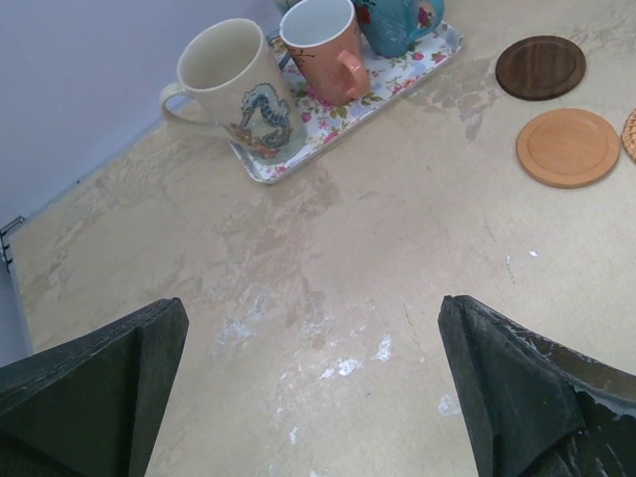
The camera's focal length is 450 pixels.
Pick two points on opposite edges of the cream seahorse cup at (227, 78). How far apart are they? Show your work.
Actual span ~ 12.6 cm
Opposite edges: (180, 58), (296, 107)
Span in pixels = sqrt((296 - 180)**2 + (107 - 58)**2) = 126 px
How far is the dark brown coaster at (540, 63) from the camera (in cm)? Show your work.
Actual span ~ 8.9 cm
Opposite edges: (496, 68), (585, 68)
Span in pixels = 585 - 496 = 89 px
Distance = focal length * actual span / span in pixels = 450 * 8.9 / 89 = 45.0 cm
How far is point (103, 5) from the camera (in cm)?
52.7
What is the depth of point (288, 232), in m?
0.48
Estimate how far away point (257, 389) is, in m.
0.41
